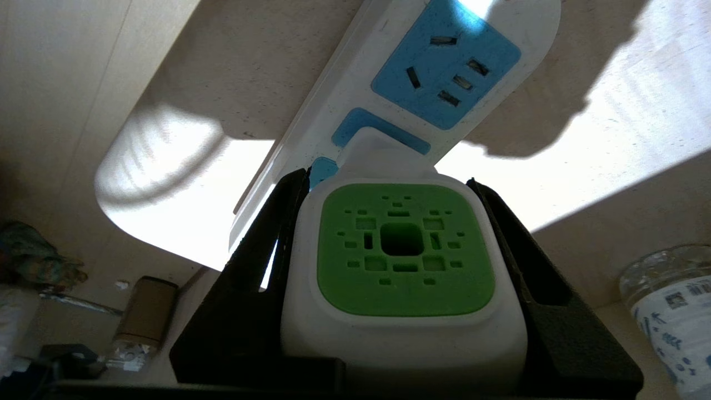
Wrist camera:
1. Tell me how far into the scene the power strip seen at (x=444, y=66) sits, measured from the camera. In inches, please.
approx. 4.9 inches
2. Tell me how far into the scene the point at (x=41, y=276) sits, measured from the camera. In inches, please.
approx. 58.3 inches
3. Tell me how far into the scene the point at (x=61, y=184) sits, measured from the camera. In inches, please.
approx. 47.8 inches
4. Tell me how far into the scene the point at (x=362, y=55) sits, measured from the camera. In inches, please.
approx. 4.8 inches
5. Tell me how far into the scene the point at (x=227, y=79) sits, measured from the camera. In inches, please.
approx. 6.0 inches
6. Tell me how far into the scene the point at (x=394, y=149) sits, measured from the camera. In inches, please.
approx. 4.6 inches
